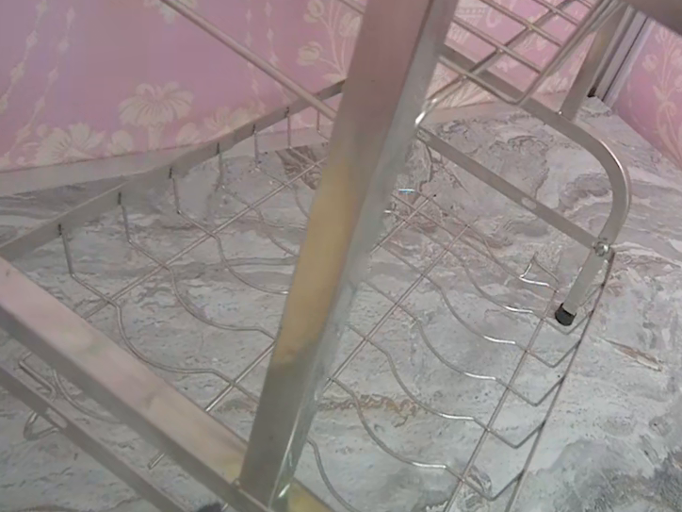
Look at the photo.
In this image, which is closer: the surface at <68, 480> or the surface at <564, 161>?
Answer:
The closer one is the surface at <68, 480>.
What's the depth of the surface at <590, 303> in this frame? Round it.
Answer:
About 52cm.
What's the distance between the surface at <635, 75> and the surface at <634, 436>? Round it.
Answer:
Roughly 56cm in a straight line.
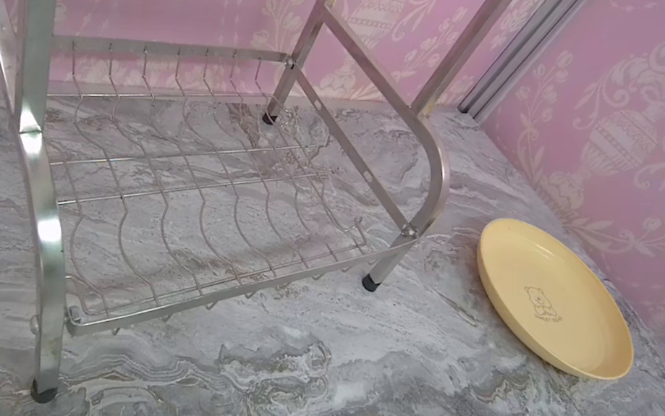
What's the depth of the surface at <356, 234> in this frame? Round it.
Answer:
About 55cm.
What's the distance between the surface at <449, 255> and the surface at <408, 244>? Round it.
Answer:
Roughly 19cm in a straight line.
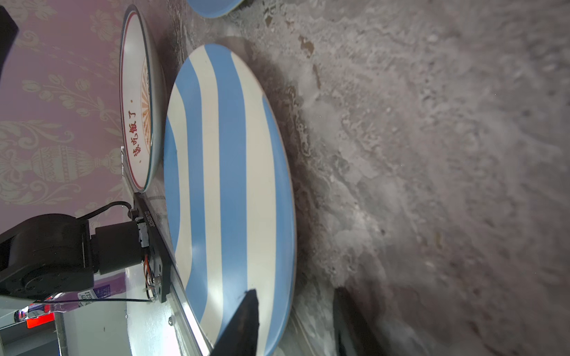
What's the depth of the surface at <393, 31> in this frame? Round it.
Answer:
About 7cm.
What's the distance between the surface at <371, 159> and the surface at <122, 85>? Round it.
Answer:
Roughly 40cm in a straight line.
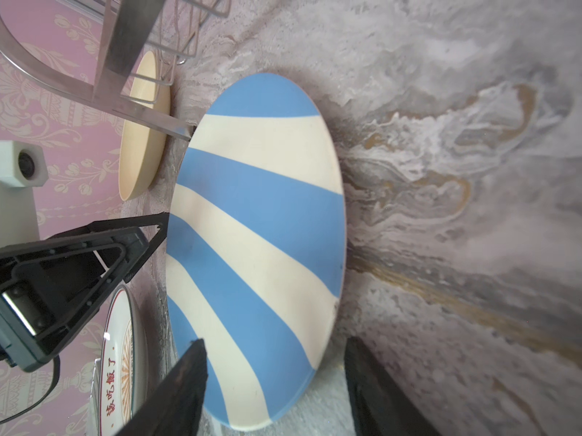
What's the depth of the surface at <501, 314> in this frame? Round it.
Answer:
About 7cm.
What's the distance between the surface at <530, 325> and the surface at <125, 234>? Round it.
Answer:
Roughly 19cm in a straight line.
